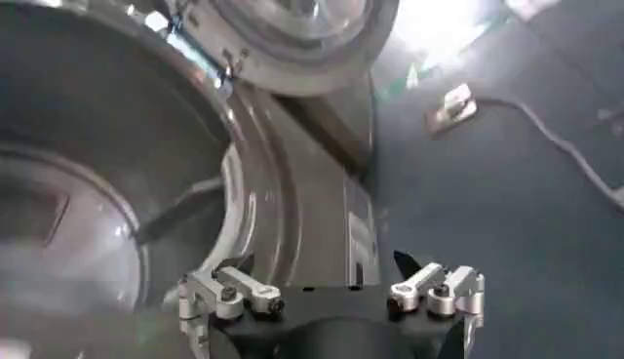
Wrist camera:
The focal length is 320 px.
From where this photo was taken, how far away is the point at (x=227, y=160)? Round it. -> 56 centimetres
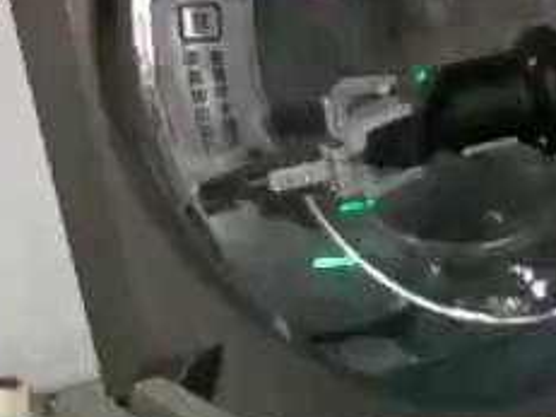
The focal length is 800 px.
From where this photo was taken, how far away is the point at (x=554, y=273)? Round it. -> 64 centimetres
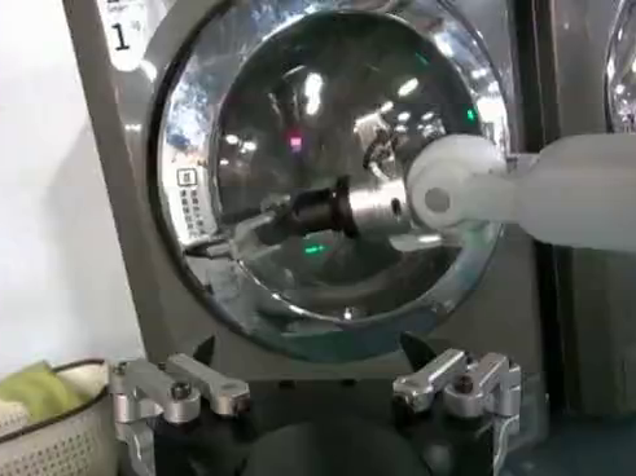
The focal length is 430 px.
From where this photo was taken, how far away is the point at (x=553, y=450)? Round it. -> 78 centimetres
